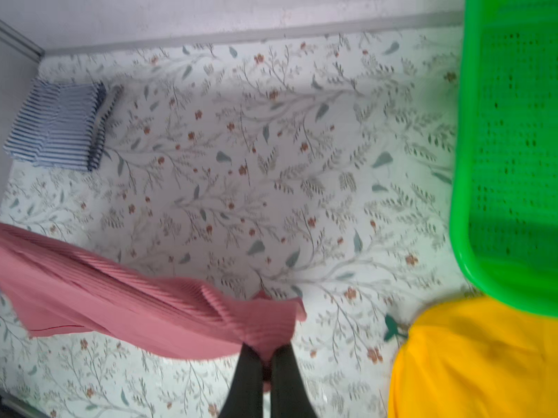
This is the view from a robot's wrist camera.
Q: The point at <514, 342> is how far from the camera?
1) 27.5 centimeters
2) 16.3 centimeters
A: 1
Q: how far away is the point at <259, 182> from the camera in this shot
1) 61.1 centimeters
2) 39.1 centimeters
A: 2
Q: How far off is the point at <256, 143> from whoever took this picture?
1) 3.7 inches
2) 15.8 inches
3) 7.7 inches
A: 2
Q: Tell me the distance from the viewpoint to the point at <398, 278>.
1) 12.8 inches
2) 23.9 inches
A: 1
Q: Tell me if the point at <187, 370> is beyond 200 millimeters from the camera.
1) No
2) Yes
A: 2
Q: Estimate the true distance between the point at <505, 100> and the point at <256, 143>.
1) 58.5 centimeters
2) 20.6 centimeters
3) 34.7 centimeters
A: 3
